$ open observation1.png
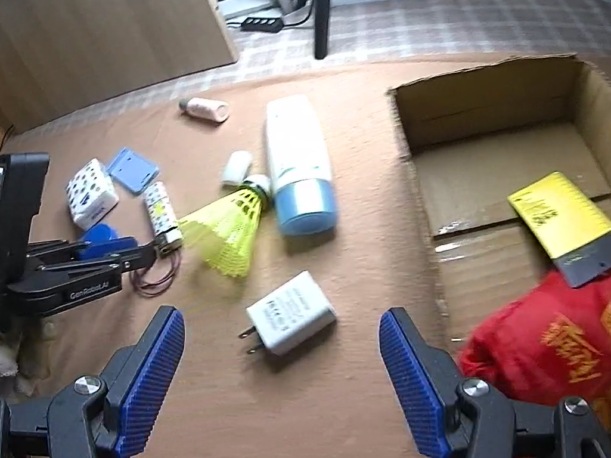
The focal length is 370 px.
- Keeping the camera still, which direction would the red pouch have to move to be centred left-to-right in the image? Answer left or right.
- Left
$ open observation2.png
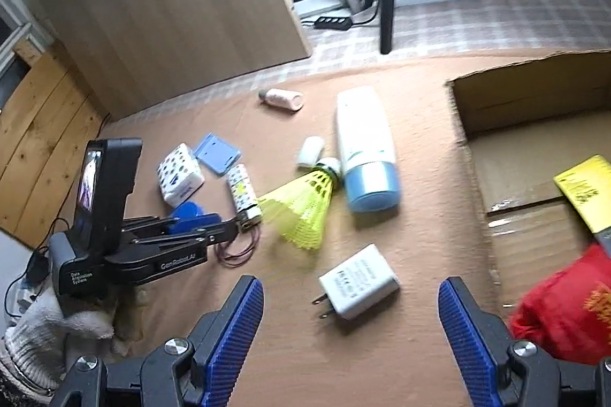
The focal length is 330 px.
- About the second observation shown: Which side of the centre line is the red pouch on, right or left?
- Right
